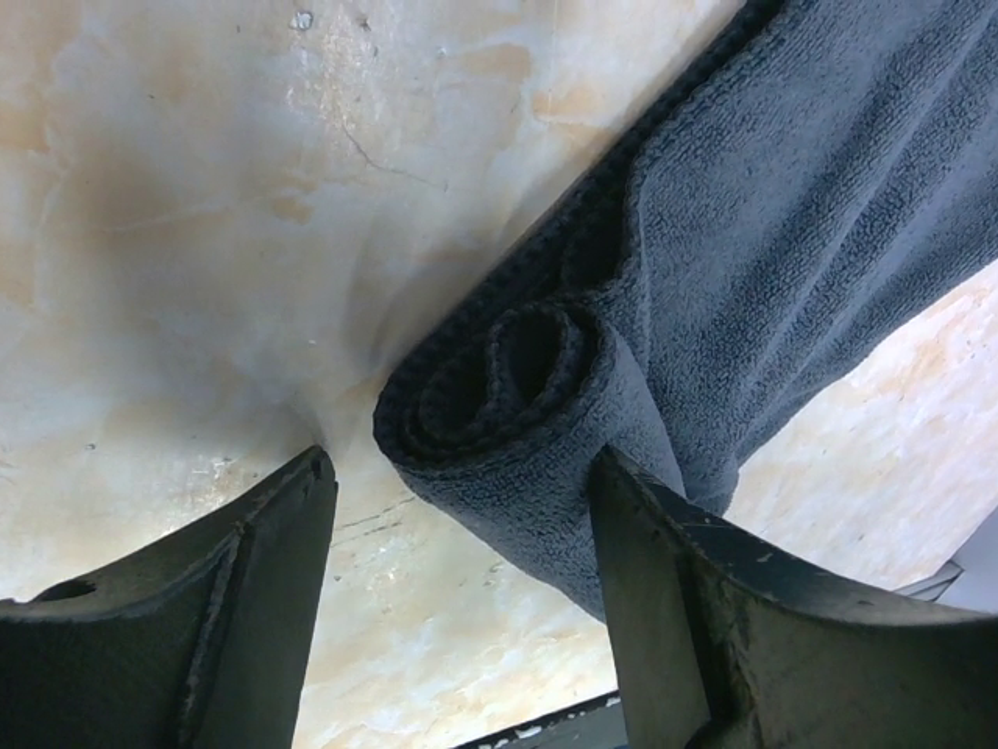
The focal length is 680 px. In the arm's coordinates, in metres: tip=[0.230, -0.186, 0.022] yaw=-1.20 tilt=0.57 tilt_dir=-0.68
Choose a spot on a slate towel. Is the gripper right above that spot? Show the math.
Slate towel: pixel (875, 136)
Going straight down, the gripper lands at: (457, 461)
Gap right in the picture ≈ 0.117 m
Gap up in the picture ≈ 0.056 m
Picture right, in the arm's axes = (cos(yaw), sin(yaw)) = (cos(-1.20), sin(-1.20)) = (0.362, -0.932)
Picture up, in the arm's axes = (-sin(yaw), cos(yaw)) = (0.932, 0.362)
Move = gap right * picture right + gap up * picture up = 0.117 * (0.362, -0.932) + 0.056 * (0.932, 0.362) = (0.095, -0.089) m
New position = tip + move = (0.230, -0.186) + (0.095, -0.089) = (0.325, -0.275) m
Distance to move = sqrt(0.095^2 + (-0.089)^2) = 0.130 m
Lined up (within 0.02 m)? 0.130 >= 0.02, so no
